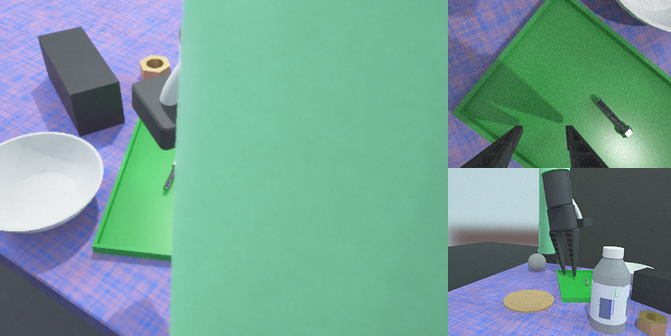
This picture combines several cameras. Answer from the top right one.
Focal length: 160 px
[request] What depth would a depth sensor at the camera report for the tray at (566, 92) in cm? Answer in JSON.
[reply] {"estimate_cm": 13.8}
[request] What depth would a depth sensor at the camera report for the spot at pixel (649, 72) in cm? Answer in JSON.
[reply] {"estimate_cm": 14.6}
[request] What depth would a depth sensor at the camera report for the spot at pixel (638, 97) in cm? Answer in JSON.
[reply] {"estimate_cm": 14.5}
